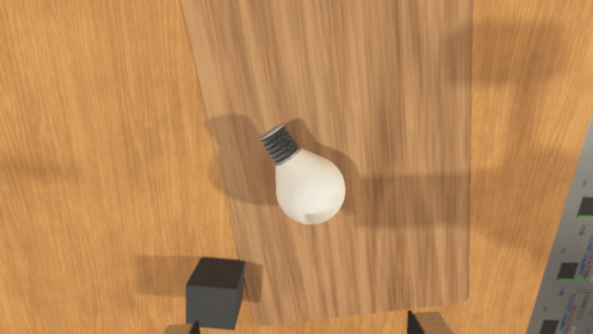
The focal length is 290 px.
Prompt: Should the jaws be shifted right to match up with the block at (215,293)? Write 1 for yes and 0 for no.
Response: 0

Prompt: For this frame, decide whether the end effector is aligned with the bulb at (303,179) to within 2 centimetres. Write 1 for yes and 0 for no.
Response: 0

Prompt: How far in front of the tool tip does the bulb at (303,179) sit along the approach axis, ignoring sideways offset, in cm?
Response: ~11.5 centimetres

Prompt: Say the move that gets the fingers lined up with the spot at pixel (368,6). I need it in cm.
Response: right 5.7 centimetres and up 16.4 centimetres

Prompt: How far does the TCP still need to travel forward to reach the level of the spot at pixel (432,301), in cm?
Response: ~17.1 centimetres

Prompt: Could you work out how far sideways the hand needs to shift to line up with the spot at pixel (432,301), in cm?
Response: right 14.6 centimetres

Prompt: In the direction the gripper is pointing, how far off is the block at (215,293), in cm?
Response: ~12.8 centimetres

